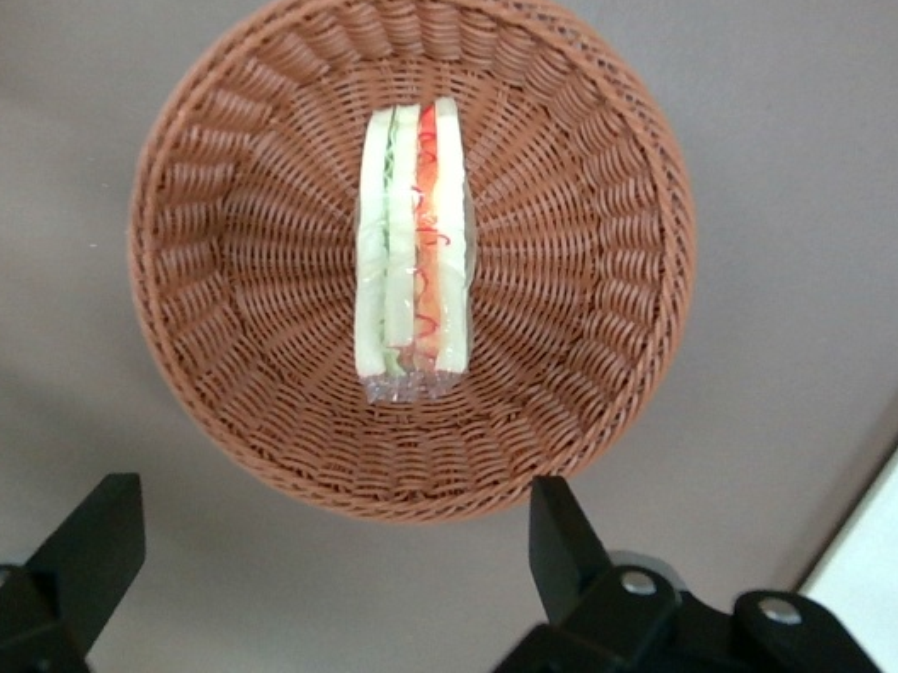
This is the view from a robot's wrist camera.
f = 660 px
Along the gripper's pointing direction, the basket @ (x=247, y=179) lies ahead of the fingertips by 0.233 meters.
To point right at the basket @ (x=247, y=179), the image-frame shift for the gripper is up.
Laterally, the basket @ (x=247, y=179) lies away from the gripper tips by 0.069 meters left.
